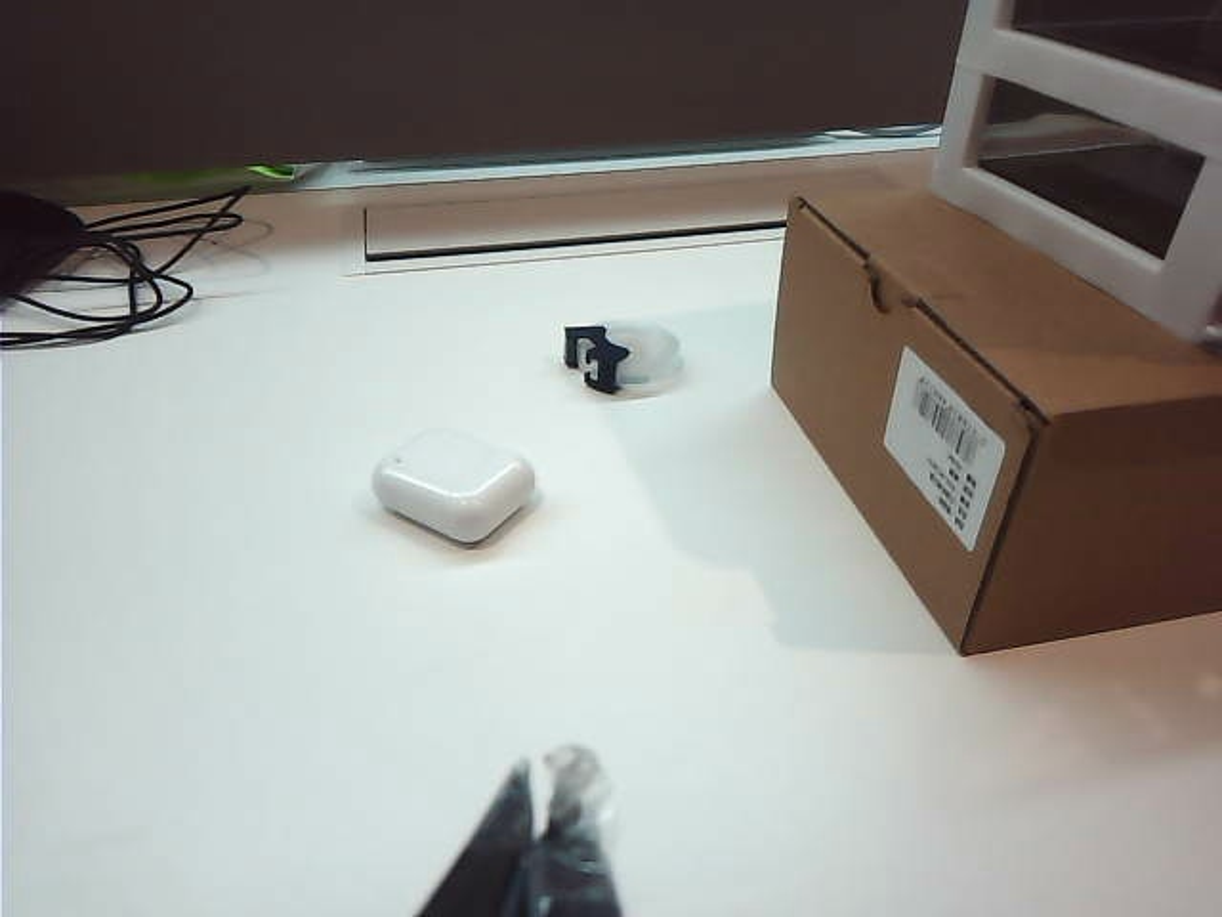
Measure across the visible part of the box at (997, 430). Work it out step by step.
Real size ≈ 15.4 cm
Endpoints: (997, 230), (997, 648)
Size in the image = 648 − 230 = 418 px
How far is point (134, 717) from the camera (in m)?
0.254
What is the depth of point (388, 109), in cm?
59.8
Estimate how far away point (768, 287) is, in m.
0.501
